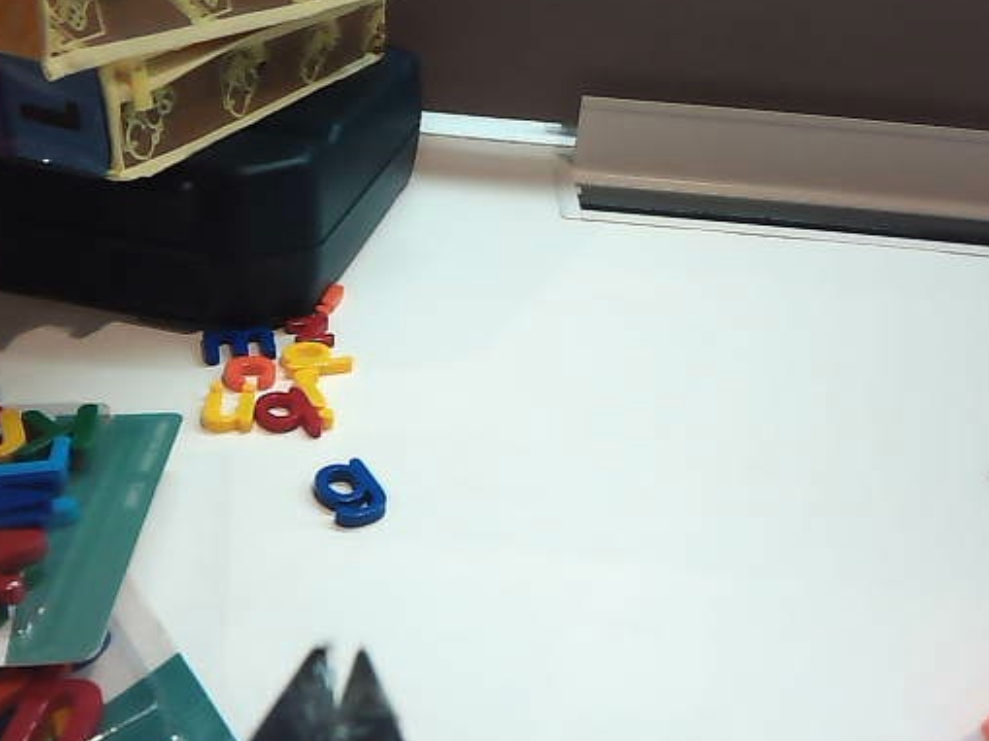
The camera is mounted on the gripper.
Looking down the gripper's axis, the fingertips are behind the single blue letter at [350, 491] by 8.1 inches.
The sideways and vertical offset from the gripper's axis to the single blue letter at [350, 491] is 0.8 inches to the left and 5.6 inches down.
